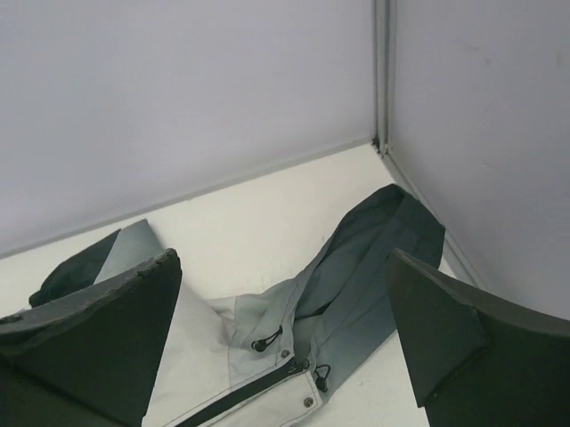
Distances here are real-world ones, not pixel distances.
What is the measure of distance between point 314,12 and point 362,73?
148mm

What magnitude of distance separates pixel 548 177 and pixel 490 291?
0.738 ft

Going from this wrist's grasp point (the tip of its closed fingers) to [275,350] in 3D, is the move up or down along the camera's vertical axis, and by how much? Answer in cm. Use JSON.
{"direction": "down", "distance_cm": 14.0}

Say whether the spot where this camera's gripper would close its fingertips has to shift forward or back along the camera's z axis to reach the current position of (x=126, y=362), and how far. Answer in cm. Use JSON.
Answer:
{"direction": "back", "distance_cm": 5.1}

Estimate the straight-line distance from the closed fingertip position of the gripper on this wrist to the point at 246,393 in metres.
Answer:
0.298

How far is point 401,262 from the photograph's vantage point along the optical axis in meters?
0.130

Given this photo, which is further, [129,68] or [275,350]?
[129,68]

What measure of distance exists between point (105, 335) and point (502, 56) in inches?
16.12

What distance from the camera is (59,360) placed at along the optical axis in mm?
70

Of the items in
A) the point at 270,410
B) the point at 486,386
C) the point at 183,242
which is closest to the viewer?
the point at 486,386

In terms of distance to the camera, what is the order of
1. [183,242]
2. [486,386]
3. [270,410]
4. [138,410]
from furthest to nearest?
[183,242] → [270,410] → [138,410] → [486,386]

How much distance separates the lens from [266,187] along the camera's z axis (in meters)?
0.716

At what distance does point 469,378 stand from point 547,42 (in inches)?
12.83

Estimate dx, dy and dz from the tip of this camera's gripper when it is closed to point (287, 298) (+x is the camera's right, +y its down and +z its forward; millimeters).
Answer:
(3, 96, 329)

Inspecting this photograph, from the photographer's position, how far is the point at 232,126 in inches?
26.27

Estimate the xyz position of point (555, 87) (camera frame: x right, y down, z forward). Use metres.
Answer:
(0.229, -0.109, 0.292)

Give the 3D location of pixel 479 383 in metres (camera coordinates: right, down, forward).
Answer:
(0.044, 0.038, 0.078)

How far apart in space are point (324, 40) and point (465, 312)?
59.8 cm

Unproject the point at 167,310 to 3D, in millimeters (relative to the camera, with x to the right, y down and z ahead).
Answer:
(-46, 36, 133)

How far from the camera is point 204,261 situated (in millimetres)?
624

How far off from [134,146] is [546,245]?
650 mm

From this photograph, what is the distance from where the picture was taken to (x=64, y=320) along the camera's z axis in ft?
0.242

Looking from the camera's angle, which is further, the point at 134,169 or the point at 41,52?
the point at 134,169

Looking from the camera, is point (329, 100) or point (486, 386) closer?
point (486, 386)

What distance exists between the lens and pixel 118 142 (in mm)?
637

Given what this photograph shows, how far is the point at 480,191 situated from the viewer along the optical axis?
45.1 centimetres

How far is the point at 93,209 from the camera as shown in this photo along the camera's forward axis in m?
0.733
